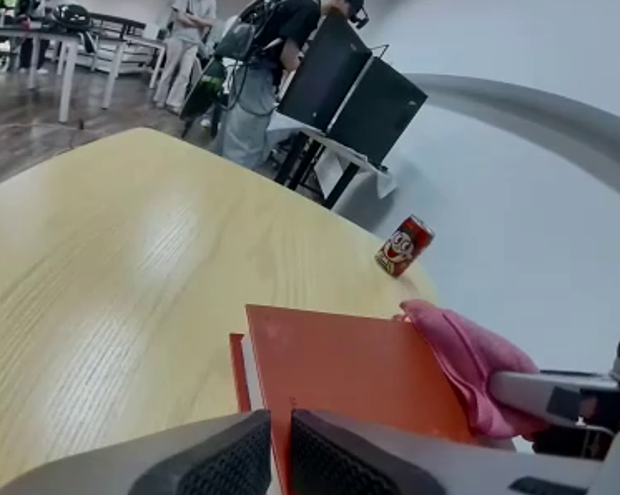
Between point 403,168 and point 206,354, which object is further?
point 403,168

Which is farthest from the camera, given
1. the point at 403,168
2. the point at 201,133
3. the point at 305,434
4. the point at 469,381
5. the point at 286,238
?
the point at 201,133

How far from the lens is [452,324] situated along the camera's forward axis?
0.204 meters

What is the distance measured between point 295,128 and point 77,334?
1.322 m

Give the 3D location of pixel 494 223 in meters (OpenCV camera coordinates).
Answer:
(0.789, -0.123, 0.979)

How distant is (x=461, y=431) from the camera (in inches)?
5.58

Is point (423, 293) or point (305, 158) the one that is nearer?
point (423, 293)

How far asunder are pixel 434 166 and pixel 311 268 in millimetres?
1494

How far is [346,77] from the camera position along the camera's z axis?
1.126 metres

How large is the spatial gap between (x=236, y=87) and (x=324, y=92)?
1.506ft

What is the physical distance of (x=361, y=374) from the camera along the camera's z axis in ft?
0.449

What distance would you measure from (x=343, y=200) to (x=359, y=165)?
1.039 metres

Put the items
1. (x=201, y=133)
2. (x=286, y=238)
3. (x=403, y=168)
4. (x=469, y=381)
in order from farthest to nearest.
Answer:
1. (x=201, y=133)
2. (x=403, y=168)
3. (x=286, y=238)
4. (x=469, y=381)

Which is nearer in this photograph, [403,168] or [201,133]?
[403,168]

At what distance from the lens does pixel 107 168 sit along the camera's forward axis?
226 mm

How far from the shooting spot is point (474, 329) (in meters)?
0.196

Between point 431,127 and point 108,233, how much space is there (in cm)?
195.2

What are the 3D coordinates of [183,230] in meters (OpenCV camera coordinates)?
(-0.116, -0.019, 0.215)

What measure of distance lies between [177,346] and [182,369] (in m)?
0.016

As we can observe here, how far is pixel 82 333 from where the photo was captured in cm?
10.0

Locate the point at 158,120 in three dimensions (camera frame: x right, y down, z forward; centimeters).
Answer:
(-166.8, -152.2, 246.5)

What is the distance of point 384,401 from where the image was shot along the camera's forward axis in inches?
5.19

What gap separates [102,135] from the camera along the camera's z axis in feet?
5.383
